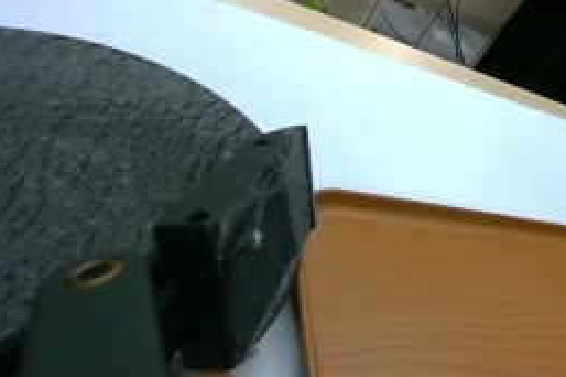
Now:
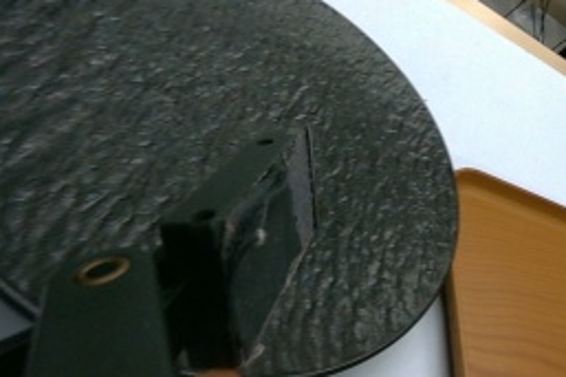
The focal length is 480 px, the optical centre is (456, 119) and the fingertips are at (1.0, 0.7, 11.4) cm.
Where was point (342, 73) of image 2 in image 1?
[165, 122]
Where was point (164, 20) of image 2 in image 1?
out of view
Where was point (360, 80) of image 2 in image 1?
[187, 125]
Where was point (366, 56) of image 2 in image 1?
[193, 100]
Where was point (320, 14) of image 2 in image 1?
[133, 68]
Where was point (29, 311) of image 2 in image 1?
out of view
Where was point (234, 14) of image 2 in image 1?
[18, 85]
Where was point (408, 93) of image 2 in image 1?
[245, 128]
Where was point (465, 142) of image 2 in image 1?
[331, 163]
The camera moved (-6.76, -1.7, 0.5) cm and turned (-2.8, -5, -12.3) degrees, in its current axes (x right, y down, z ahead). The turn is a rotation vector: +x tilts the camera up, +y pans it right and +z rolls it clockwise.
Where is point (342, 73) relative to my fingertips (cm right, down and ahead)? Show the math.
Match in image 1: (165, 122)
Lens distortion: small
With the camera's turn undone = (165, 122) rotated by (2.8, 5, 12.3) degrees = (226, 44)
Shift in x = 226 - 342 = -116 px
Pixels from centre = 226 - 456 = -230 px
Depth = (focal length * move right - pixels from centre * move ahead) / shift = (480 * (-6.76) - (-230) * 0.5) / (-116) = (-3244.8 - (-115)) / (-116) = -3129.8 / (-116) = 27.0 cm
Right of the camera = (x - centre x) * depth / focal length = (342 - 456) * 27.0 / 480 = -6.4 cm
Down from the camera = (y - centre y) * depth / focal length = (73 - 119) * 27.0 / 480 = -2.6 cm
From the fingertips = (right, down, depth) - fingertips = (-6.4, -2.6, 27.0) - (1.0, 0.7, 11.4) = (-7.4, -3.3, 15.6) cm
Would closing now pinch that exact spot? no
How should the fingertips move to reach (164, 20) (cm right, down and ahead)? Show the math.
Match in image 1: out of view, so can't triangulate
Depth by eye ~ 20.7 cm
Right of the camera ~ -12.8 cm
Down from the camera ~ -4.3 cm
From the fingertips = (right, down, depth) - fingertips = (-12.8, -4.3, 20.7) - (1.0, 0.7, 11.4) = (-13.8, -5.0, 9.3) cm
Would closing now pinch that exact spot? no
